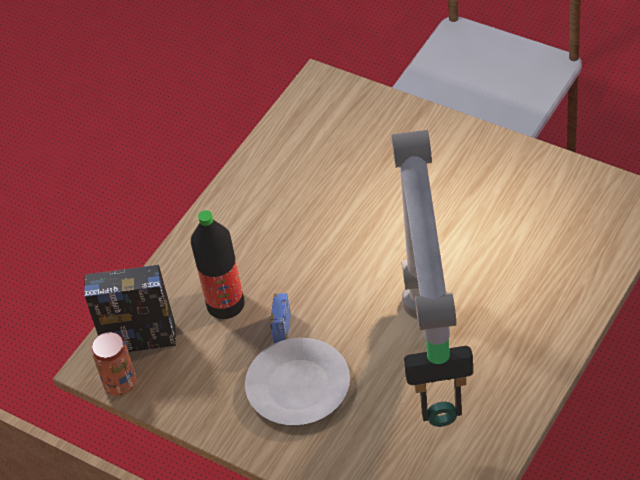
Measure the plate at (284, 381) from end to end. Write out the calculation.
True size ≈ 22.7 cm
Opposite edges: (245, 381), (349, 381)
Apparent size = 349 − 245 = 104 px
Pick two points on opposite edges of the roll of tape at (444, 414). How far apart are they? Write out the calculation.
True size ≈ 5.8 cm
Opposite edges: (428, 414), (456, 414)
Apparent size = 456 − 428 = 28 px
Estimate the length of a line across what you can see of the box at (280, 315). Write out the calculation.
True size ≈ 10.8 cm
Opposite edges: (277, 341), (283, 293)
Apparent size = √((283 − 277)² + (341 − 293)²) = 48 px
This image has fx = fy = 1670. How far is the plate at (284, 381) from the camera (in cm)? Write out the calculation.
Depth = focal length × true size ÷ apparent size = 1670 × 22.7 ÷ 104 = 364.5 cm
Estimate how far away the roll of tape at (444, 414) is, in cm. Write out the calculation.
Depth = focal length × true size ÷ apparent size = 1670 × 5.8 ÷ 28 = 345.9 cm
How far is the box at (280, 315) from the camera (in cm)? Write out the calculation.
Depth = focal length × true size ÷ apparent size = 1670 × 10.8 ÷ 48 = 375.8 cm
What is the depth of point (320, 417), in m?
3.543
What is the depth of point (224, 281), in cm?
365.7
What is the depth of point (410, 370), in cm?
326.1
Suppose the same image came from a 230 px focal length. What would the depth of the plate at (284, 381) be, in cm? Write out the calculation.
Depth = focal length × true size ÷ apparent size = 230 × 22.7 ÷ 104 = 50.2 cm
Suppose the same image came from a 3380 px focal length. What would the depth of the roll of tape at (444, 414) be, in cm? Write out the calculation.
Depth = focal length × true size ÷ apparent size = 3380 × 5.8 ÷ 28 = 700.1 cm
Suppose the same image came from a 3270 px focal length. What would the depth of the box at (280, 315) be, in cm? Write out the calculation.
Depth = focal length × true size ÷ apparent size = 3270 × 10.8 ÷ 48 = 735.8 cm
